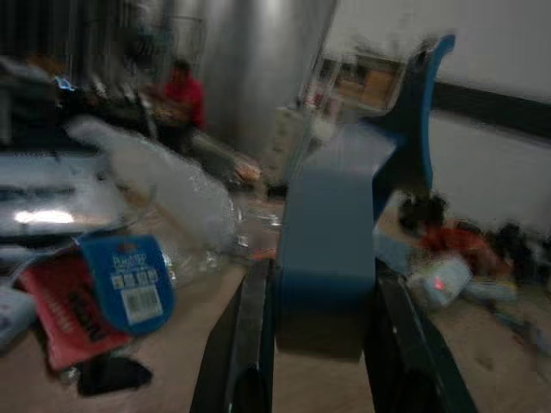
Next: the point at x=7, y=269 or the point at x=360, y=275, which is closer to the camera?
The point at x=360, y=275
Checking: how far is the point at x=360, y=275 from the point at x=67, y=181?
420 mm
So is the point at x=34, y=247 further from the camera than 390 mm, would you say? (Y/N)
N
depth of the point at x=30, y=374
199 mm
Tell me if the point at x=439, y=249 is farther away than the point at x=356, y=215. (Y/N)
Y
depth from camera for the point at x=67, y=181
405 mm
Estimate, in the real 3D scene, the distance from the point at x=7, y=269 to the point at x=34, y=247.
36 mm
